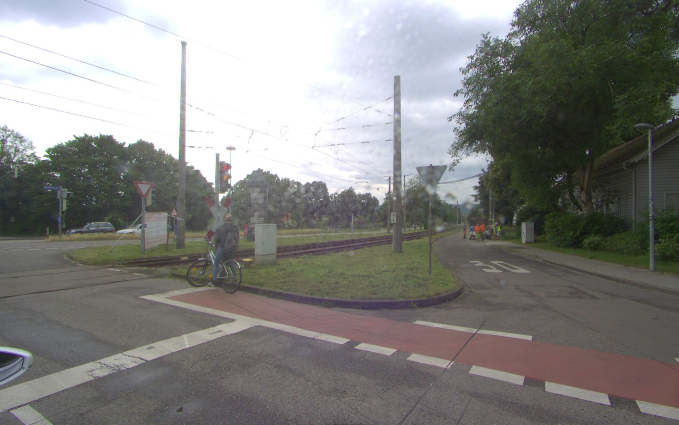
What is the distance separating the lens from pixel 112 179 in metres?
48.2

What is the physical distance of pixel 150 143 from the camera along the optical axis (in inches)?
2191

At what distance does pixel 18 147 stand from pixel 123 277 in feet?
196

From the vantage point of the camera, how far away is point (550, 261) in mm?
14808

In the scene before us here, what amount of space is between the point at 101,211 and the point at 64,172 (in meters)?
9.16

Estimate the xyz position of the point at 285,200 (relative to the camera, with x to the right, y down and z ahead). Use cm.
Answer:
(-1150, -365, 7385)

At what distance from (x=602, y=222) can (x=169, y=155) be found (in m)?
59.5

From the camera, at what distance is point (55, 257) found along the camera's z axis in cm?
1409

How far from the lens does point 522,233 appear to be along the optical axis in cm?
2765

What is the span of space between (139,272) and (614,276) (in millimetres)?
14422

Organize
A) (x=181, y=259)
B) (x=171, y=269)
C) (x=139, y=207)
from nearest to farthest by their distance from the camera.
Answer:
(x=171, y=269) → (x=181, y=259) → (x=139, y=207)

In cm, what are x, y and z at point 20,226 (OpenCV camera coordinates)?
(-4396, 95, 4782)

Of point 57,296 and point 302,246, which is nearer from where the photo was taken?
point 57,296

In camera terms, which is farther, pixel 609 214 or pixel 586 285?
pixel 609 214

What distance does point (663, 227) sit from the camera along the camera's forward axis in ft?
45.1

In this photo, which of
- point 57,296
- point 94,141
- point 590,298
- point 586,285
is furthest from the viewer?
point 94,141

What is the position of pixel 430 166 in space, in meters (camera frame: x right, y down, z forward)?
(2.43, -1.34, 9.31)

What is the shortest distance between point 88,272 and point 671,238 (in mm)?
20614

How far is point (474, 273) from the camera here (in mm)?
11669

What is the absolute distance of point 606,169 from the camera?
20435mm

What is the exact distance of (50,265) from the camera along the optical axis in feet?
40.1

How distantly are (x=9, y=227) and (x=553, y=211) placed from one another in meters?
66.1

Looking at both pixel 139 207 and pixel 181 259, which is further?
pixel 139 207
